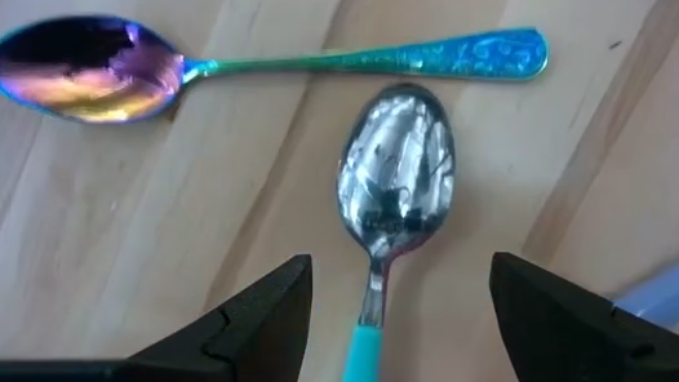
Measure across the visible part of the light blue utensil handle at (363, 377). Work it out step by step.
Real span ≈ 1.2 cm
Endpoints: (343, 374), (377, 380)
Apparent span = √((377 - 343)² + (380 - 374)²) = 35 px
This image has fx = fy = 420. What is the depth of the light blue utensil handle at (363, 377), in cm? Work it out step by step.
Depth = focal length · real span / apparent span = 420 · 1.2 / 35 = 14.4 cm
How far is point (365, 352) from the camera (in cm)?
14.7
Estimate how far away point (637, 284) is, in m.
0.150
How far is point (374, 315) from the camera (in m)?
0.148
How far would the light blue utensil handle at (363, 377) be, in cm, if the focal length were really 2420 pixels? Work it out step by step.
Depth = focal length · real span / apparent span = 2420 · 1.2 / 35 = 83.0 cm
